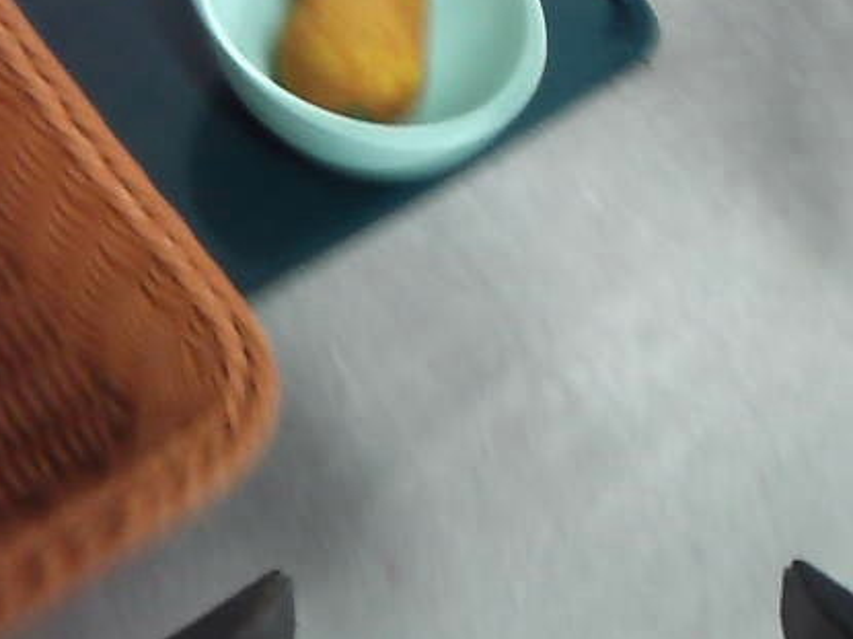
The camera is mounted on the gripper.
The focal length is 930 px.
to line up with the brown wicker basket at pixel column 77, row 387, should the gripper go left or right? left
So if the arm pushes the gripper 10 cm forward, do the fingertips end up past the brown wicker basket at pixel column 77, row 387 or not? nope
